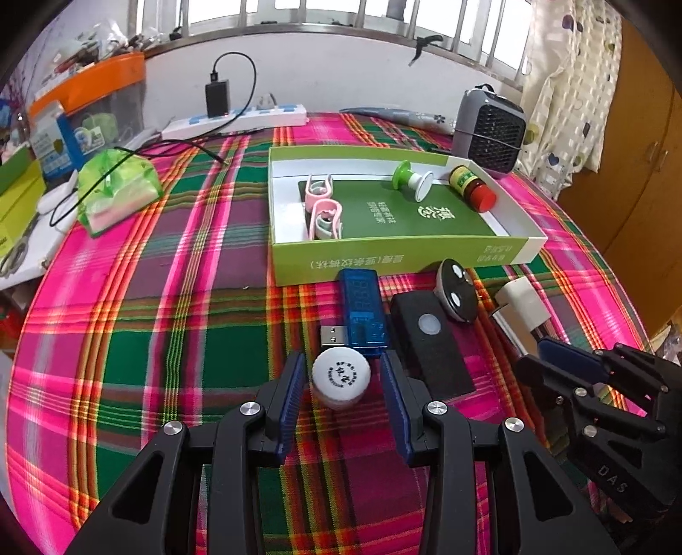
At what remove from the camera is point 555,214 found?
312mm

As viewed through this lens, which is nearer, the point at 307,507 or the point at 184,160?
the point at 307,507

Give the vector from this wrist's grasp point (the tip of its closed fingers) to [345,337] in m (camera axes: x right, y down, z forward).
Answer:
(0.003, -0.010, 0.004)

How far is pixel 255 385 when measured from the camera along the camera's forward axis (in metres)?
0.123

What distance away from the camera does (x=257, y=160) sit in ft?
0.886

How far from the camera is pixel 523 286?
0.161 meters

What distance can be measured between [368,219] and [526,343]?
0.506 ft

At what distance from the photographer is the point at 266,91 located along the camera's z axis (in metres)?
0.478

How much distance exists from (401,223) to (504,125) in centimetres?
25.5

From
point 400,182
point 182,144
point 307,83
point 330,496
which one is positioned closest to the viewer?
point 330,496

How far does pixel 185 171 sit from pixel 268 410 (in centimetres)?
30.1

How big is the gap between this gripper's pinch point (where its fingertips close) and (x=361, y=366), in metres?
0.021

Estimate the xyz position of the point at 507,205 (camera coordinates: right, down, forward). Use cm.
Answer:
(17.9, -9.1, 22.8)

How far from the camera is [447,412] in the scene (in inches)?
2.91

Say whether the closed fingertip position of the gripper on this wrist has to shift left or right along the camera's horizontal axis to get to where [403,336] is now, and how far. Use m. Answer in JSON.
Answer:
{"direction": "right", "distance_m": 0.033}

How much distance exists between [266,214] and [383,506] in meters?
0.219

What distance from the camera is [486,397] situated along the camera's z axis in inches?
5.04

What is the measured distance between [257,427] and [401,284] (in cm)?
13.1

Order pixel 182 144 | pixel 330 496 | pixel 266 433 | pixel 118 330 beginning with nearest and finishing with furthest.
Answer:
1. pixel 266 433
2. pixel 330 496
3. pixel 118 330
4. pixel 182 144

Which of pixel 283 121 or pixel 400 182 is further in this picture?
pixel 283 121

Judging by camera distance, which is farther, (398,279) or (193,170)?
(193,170)

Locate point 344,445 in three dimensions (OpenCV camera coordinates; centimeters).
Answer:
(0.2, 7.3, 10.8)

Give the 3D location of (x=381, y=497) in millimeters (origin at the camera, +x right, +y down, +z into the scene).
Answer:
(19, 95, 93)

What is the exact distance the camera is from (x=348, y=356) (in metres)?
0.114

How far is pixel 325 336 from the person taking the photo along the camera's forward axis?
0.446 ft

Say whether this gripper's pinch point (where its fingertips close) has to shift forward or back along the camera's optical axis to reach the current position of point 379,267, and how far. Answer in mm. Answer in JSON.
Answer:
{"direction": "forward", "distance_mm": 35}

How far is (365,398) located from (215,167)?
28.8cm
